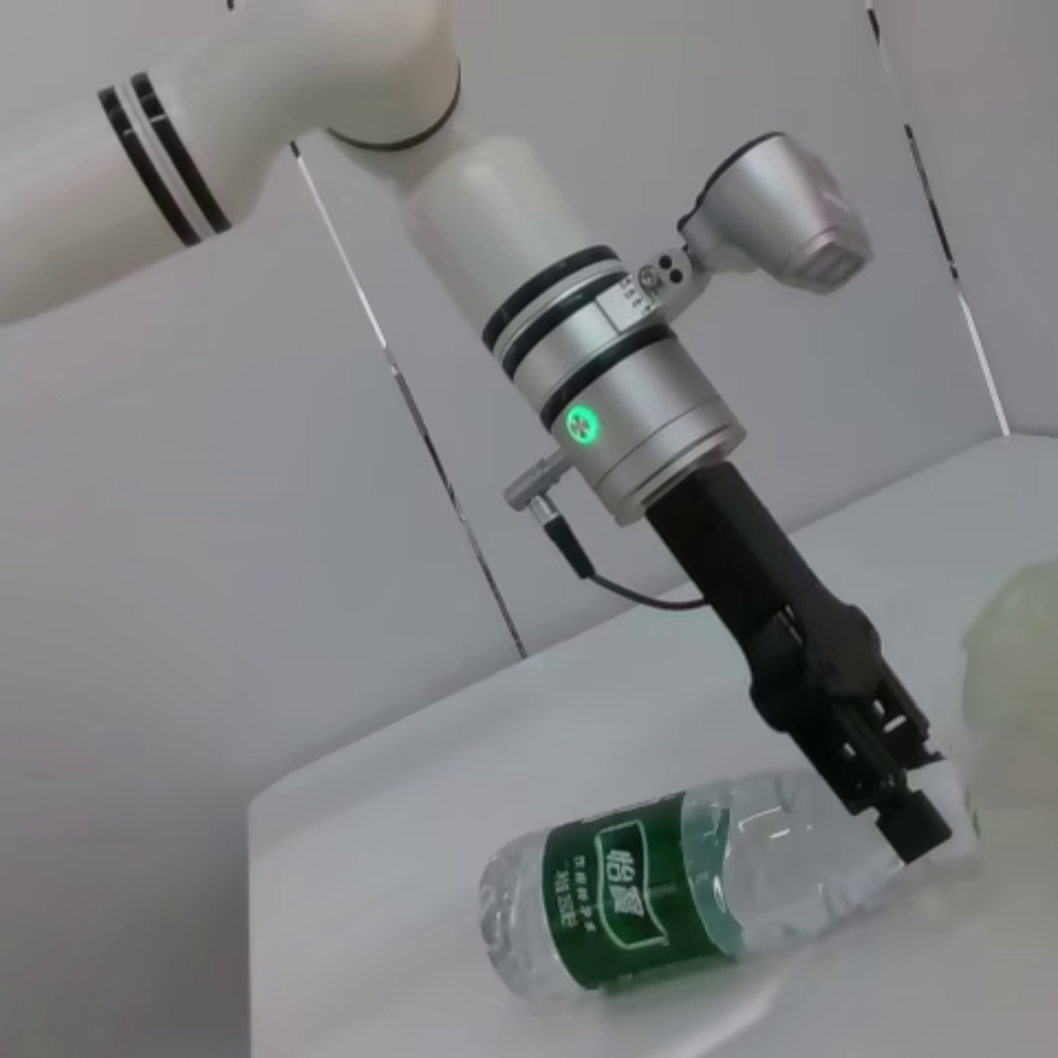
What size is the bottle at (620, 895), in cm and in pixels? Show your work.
True span ≈ 14.8 cm
Edges: (480, 928), (880, 837)
Span in pixels = √((880 − 480)² + (928 − 837)²) = 410 px
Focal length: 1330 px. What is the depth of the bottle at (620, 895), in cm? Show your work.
Distance from the camera = focal length × true span / span in pixels = 1330 × 14.8 / 410 = 48.0 cm
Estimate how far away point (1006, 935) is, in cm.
43.5
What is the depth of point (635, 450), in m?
0.428
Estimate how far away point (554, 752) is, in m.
0.741
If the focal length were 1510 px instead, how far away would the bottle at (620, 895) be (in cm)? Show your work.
Distance from the camera = focal length × true span / span in pixels = 1510 × 14.8 / 410 = 54.5 cm
